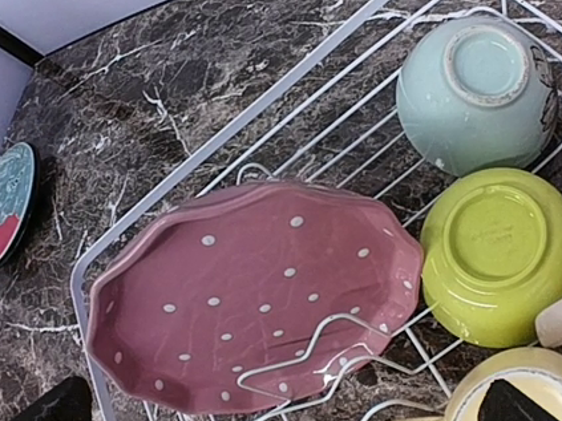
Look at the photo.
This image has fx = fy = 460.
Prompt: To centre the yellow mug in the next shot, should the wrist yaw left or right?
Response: Right.

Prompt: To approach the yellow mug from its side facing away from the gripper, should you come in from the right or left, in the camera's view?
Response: Right.

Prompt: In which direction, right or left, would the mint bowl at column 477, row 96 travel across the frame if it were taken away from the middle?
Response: Right.

